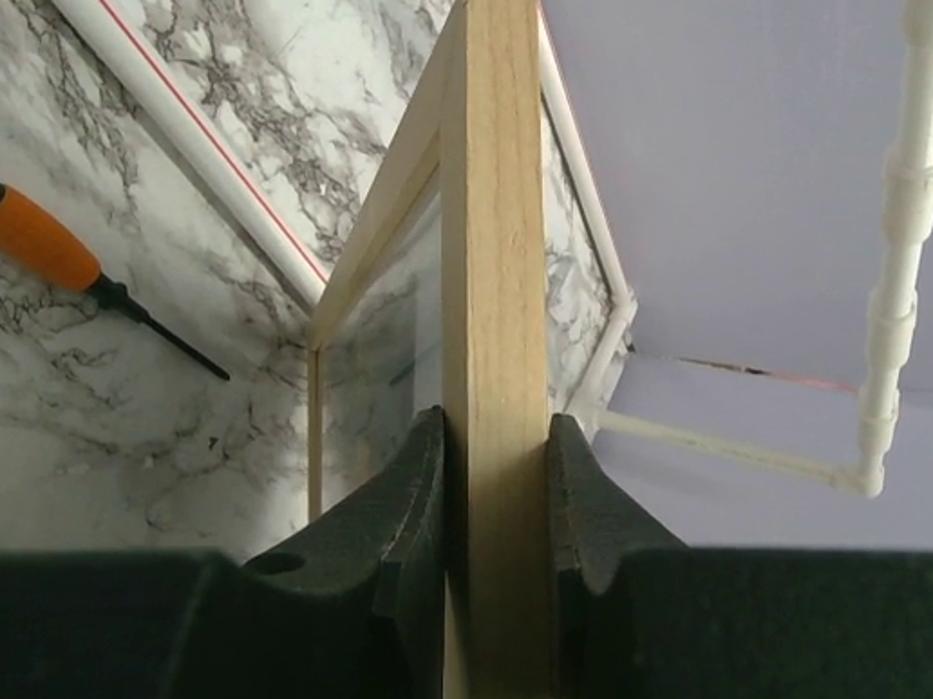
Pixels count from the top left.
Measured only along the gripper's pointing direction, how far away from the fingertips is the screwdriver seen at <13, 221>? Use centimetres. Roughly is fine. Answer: about 17 cm
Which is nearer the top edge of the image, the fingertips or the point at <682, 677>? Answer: the fingertips
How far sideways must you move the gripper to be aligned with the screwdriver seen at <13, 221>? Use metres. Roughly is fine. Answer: 0.24 m to the left
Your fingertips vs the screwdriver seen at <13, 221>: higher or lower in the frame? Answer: lower
